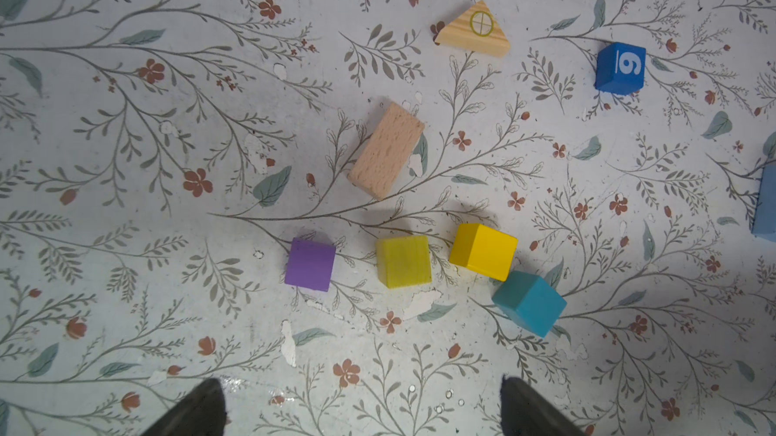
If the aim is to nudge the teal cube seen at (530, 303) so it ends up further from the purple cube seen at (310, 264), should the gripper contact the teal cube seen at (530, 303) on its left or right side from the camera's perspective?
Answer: Left
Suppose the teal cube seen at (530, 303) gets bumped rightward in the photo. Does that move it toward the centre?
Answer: No
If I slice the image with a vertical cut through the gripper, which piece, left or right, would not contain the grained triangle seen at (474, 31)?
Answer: Left
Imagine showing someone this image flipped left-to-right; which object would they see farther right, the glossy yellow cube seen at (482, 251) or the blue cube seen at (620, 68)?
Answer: The glossy yellow cube
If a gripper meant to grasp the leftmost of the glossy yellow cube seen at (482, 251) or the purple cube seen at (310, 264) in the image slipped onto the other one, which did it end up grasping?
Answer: The glossy yellow cube
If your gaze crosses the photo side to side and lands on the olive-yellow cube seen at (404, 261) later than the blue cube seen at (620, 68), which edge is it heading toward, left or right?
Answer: Left
